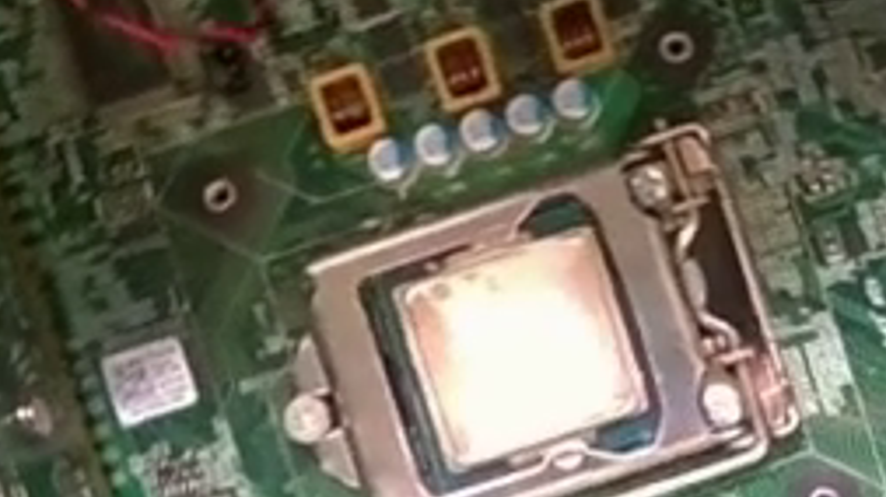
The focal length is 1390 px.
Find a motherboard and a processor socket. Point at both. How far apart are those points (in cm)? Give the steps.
Motherboard: pixel (376, 271), depth ~ 21.3 cm
Processor socket: pixel (548, 351), depth ~ 21.2 cm
Difference across the image ~ 2.9 cm
Depth difference = 21.3 - 21.2 = 0.1 cm
Distance = sqrt(difference across the image**2 + depth difference**2) = sqrt(2.9**2 + 0.1**2) = 2.9 cm
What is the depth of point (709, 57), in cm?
21.6
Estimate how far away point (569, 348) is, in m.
0.212
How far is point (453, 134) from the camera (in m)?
0.215
